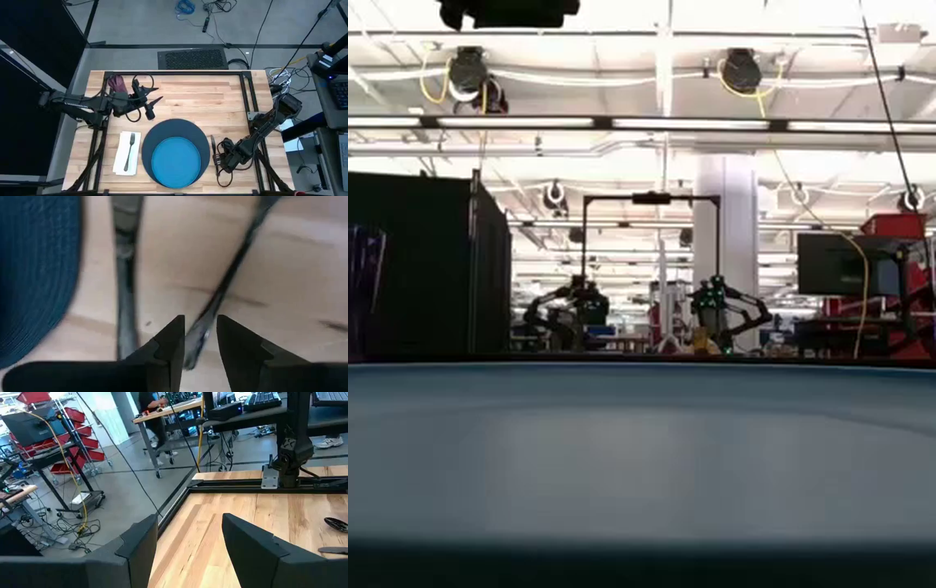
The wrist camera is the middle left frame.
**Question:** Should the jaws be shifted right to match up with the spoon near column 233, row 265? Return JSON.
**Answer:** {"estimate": true}

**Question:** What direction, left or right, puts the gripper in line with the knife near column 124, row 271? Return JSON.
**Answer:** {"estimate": "left"}

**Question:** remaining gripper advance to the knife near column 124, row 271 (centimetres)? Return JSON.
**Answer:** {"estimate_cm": 1.2}

